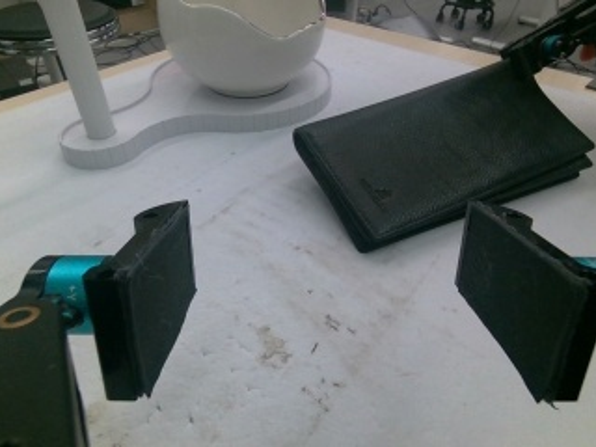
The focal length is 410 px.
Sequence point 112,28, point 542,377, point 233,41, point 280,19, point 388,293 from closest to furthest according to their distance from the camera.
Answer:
1. point 542,377
2. point 388,293
3. point 233,41
4. point 280,19
5. point 112,28

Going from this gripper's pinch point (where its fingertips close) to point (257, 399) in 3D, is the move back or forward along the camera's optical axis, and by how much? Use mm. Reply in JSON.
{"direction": "forward", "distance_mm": 48}

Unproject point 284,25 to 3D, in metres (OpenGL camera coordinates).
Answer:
(-0.013, 0.177, -0.360)

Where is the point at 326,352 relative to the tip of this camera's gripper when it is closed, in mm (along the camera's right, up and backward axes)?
(5, -50, -65)

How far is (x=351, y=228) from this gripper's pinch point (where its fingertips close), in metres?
0.12

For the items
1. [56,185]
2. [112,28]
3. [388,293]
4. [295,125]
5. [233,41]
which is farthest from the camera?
[112,28]

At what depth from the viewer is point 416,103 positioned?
0.29 m

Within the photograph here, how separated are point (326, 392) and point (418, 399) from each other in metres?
0.04

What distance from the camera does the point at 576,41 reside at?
0.927ft

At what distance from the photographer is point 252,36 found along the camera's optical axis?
0.28 metres

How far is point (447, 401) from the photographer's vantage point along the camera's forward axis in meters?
0.16

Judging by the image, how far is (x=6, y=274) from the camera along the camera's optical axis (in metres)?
0.21

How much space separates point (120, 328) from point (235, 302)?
0.13m

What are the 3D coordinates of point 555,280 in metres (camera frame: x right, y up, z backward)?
(0.047, -0.010, -0.075)

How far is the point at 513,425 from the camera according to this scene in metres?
0.16

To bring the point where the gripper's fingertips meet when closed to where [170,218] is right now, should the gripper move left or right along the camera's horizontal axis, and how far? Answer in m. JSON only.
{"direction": "left", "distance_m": 0.037}

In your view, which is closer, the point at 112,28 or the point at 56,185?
the point at 56,185

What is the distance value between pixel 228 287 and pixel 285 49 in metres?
0.19

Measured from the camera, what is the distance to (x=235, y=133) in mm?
322

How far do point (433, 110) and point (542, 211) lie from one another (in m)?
0.10

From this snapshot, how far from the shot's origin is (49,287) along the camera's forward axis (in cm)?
7.9

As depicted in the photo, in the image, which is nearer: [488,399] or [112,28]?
[488,399]

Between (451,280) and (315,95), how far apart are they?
0.21 m

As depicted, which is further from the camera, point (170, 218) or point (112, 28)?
point (112, 28)

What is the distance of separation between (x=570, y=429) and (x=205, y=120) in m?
0.29

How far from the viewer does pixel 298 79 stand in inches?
14.72

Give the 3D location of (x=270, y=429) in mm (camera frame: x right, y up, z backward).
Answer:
(-10, -78, -153)
